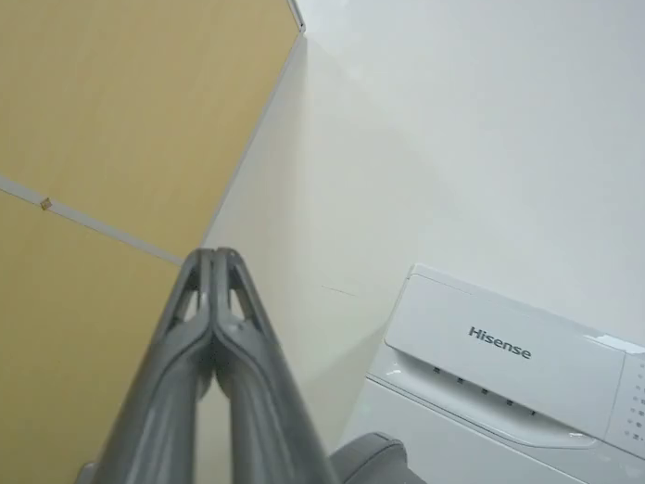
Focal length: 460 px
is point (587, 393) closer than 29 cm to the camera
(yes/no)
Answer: No.
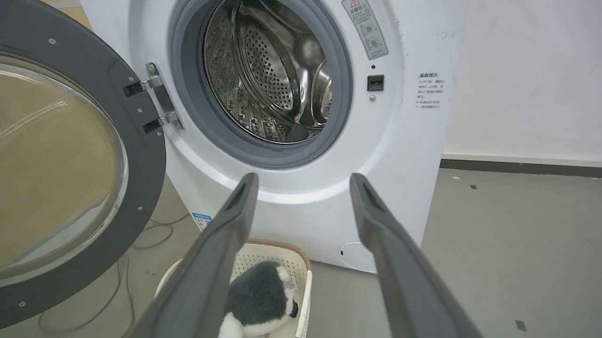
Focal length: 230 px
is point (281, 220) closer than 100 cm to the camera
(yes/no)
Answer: Yes.
